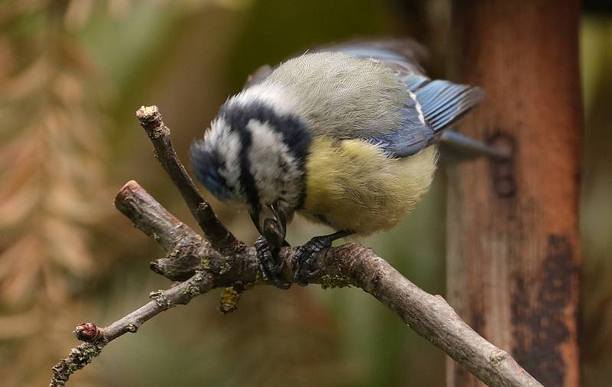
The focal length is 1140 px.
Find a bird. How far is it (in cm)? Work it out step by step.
Pixel: (330, 144)
Opposite edges: (219, 199), (476, 86)
Apparent size = √((476 − 219)² + (199 − 86)²) = 281 px
Physical size ≈ 7.8 cm
Depth = focal length × physical size / apparent size = 1140 × 7.8 / 281 = 31.6 cm
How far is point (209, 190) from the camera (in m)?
0.290
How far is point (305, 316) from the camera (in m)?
0.381
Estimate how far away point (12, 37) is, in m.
0.354
